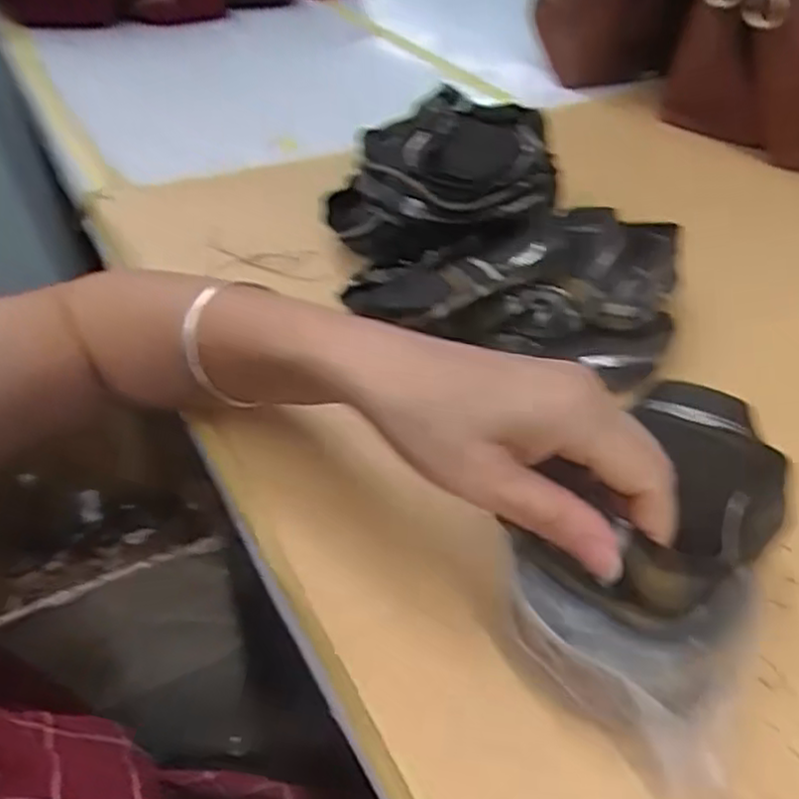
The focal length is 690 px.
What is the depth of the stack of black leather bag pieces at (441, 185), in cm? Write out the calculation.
Edge pixels: (327, 210), (545, 131)
Real span ≈ 17.6 cm
Span in pixels = sqrt((545 - 327)^2 + (210 - 131)^2) = 232 px
Depth = focal length * real span / span in pixels = 690 * 17.6 / 232 = 52.3 cm
